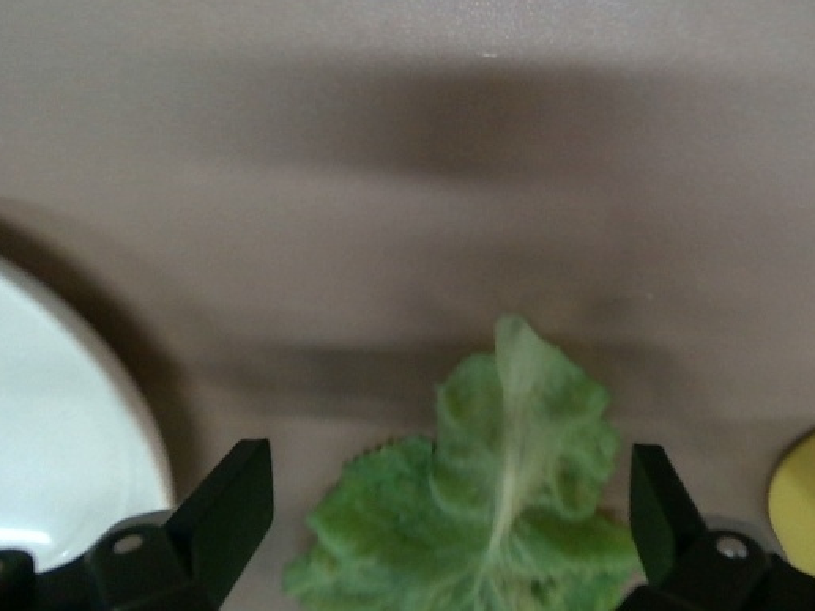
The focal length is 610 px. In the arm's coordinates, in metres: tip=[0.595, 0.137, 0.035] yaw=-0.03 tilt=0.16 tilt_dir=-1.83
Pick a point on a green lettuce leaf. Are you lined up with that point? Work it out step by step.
Green lettuce leaf: at (478, 518)
Going straight down, the gripper lands at: (465, 400)
Gap right in the image ≈ 0.004 m
Gap up in the image ≈ -0.041 m
Image right, in the arm's axes = (cos(yaw), sin(yaw)) = (cos(-0.03), sin(-0.03)) = (1.000, -0.030)
Image up, in the arm's axes = (-sin(yaw), cos(yaw)) = (0.030, 1.000)
Move = gap right · image right + gap up · image up = 0.004 · (1.000, -0.030) + (-0.041) · (0.030, 1.000) = (0.003, -0.041) m
Target = tip + move = (0.595, 0.137) + (0.003, -0.041) = (0.598, 0.096) m
Distance to move = √(0.003² + (-0.041)²) = 0.041 m
Lined up (within 0.02 m)? 0.041 ≥ 0.02, so no
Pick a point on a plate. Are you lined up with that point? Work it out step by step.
Plate: at (78, 462)
Going straight down, the gripper lands at: (465, 400)
Gap right in the image ≈ -0.134 m
Gap up in the image ≈ -0.028 m
Image right, in the arm's axes = (cos(yaw), sin(yaw)) = (cos(-0.03), sin(-0.03)) = (1.000, -0.030)
Image up, in the arm's axes = (-sin(yaw), cos(yaw)) = (0.030, 1.000)
Move = gap right · image right + gap up · image up = -0.134 · (1.000, -0.030) + (-0.028) · (0.030, 1.000) = (-0.135, -0.024) m
Target = tip + move = (0.595, 0.137) + (-0.135, -0.024) = (0.460, 0.113) m
Distance to move = √((-0.135)² + (-0.024)²) = 0.137 m
Lined up (within 0.02 m)? 0.137 ≥ 0.02, so no
